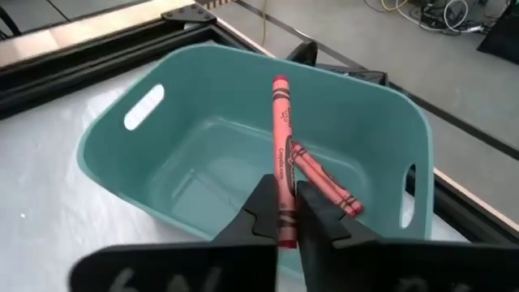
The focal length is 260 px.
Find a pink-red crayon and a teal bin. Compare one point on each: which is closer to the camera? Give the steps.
Pink-red crayon: at (280, 139), depth ≈ 10.9 cm
Teal bin: at (203, 162), depth ≈ 24.1 cm
Comparison: 10.9 < 24.1
Closer: pink-red crayon
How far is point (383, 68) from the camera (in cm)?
174.2
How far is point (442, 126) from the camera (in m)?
1.408
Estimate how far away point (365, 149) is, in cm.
22.7
